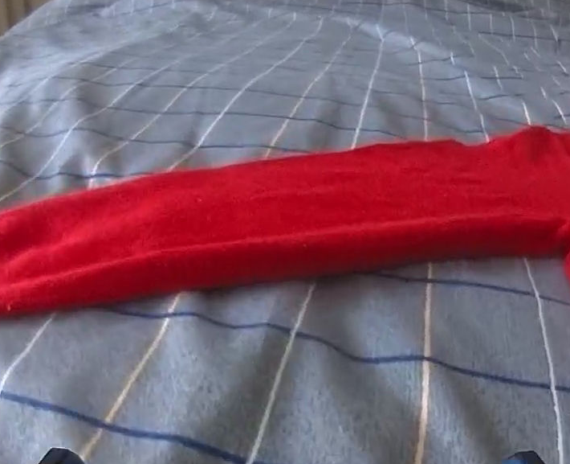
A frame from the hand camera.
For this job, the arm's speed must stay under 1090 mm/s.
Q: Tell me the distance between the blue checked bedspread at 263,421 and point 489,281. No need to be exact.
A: Approximately 12 centimetres.
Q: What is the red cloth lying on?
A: A blue-grey checked bedspread
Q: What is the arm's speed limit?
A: 1090 mm/s
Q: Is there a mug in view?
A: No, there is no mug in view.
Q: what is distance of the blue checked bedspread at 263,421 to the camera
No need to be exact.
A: Approximately 14 centimetres.
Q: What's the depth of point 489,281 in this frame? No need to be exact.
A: Approximately 21 centimetres.
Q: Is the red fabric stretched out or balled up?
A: It is stretched out in a long strip.
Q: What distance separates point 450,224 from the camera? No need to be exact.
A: Approximately 21 centimetres.
